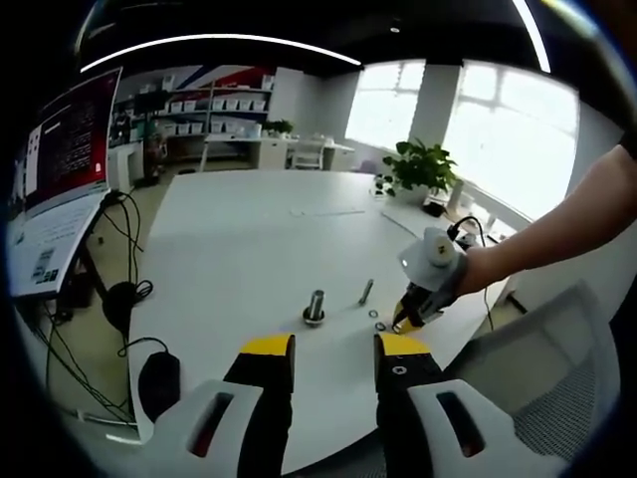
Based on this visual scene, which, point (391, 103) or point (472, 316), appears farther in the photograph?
point (391, 103)

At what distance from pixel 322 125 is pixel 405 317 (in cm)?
555.7

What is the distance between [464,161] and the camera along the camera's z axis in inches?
90.56

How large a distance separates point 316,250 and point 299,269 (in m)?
0.09

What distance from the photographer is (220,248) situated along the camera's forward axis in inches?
17.84

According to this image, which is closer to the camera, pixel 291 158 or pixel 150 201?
pixel 150 201

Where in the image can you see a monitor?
(60, 149)

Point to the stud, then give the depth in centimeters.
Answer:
[315,307], 31.9 centimeters

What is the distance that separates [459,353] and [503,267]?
0.677ft

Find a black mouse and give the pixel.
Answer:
(157, 383)

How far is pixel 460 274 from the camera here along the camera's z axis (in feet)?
0.79

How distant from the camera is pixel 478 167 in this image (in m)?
2.14

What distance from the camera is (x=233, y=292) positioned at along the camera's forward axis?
357mm

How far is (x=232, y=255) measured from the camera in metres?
0.44

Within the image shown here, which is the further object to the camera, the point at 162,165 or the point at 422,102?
the point at 162,165

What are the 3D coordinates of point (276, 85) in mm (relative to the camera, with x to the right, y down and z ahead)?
(-1308, -3879, 4049)

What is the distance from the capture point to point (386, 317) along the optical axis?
375mm

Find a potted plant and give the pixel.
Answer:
[418,164]

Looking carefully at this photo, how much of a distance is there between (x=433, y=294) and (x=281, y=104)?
5543 mm

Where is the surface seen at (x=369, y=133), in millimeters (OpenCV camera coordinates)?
(815, -2155, 3776)

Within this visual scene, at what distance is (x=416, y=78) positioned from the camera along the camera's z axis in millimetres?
2609
